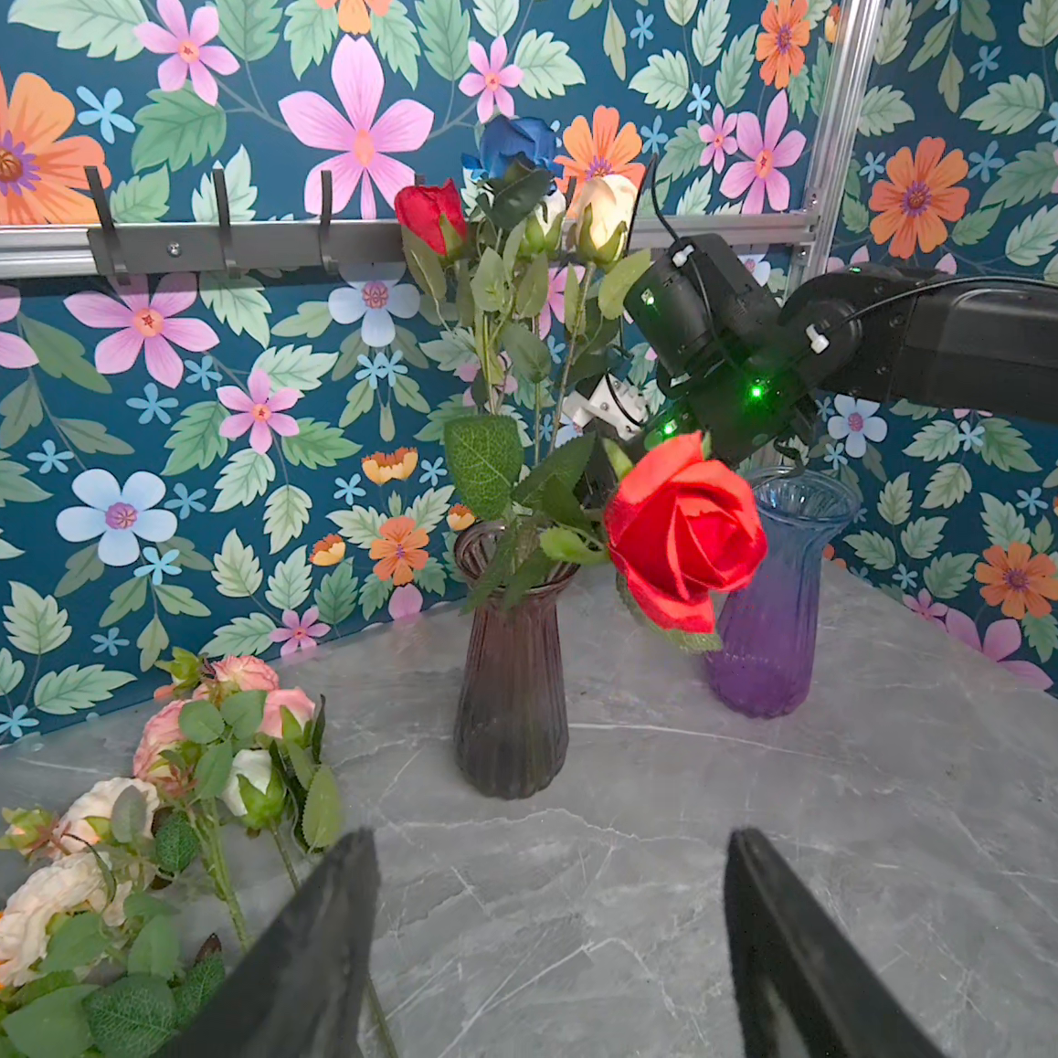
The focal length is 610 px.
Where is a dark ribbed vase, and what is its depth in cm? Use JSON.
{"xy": [514, 686], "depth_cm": 49.5}
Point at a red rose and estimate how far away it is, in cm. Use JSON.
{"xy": [429, 206], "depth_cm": 45.5}
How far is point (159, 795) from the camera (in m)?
0.462
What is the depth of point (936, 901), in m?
0.476
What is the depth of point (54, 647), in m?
0.550
